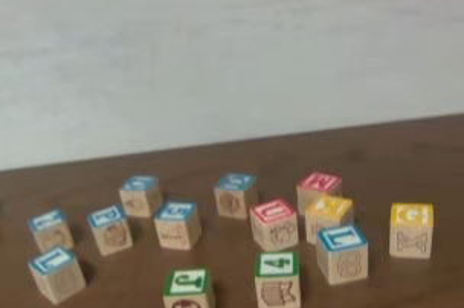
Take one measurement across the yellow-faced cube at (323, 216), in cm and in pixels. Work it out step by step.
True span ≈ 4.0 cm
Endpoints: (306, 226), (349, 201)
Span in the image = √((349 − 306)² + (226 − 201)²) = 50 px
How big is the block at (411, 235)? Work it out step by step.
True span ≈ 4.0 cm
Endpoints: (410, 256), (413, 204)
Span in the image = √((413 − 410)² + (256 − 204)²) = 52 px
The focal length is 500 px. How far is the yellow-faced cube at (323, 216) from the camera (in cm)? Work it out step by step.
Distance = focal length × true span / span in the image = 500 × 4.0 / 50 = 40.0 cm
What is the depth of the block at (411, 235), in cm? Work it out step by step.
Distance = focal length × true span / span in the image = 500 × 4.0 / 52 = 38.5 cm
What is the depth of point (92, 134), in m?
0.626
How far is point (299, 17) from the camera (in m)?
0.547
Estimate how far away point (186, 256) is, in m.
0.423
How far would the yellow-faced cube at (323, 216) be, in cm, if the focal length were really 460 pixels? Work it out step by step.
Distance = focal length × true span / span in the image = 460 × 4.0 / 50 = 36.8 cm
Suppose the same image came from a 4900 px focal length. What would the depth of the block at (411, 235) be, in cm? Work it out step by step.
Distance = focal length × true span / span in the image = 4900 × 4.0 / 52 = 376.9 cm
